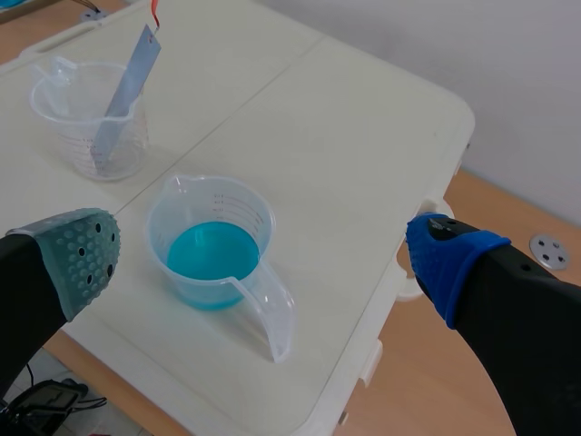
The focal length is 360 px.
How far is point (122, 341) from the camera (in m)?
0.290
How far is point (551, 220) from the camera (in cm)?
75.7
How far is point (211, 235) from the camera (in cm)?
32.5
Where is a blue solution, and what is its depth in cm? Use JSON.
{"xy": [214, 250], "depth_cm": 32.6}
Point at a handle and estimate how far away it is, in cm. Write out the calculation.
Pixel: (263, 288)
Edge pixels: (259, 317), (292, 300)
Span in the image = sqrt((292 - 259)**2 + (317 - 300)**2) = 37 px
Actual span ~ 2.6 cm
Distance from the camera = focal length * actual span / span in the image = 360 * 2.6 / 37 = 25.3 cm
